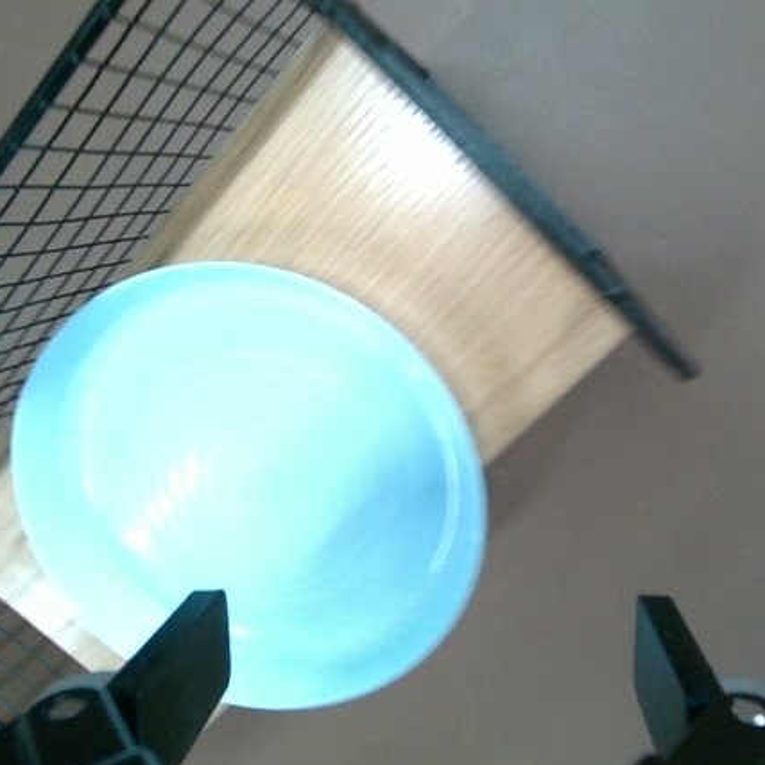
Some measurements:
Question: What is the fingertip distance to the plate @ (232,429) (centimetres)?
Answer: ~14.6cm

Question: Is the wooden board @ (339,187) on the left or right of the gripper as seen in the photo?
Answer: left

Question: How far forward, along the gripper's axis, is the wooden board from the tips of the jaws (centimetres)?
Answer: ~10.1cm

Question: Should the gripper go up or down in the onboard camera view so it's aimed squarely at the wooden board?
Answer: up

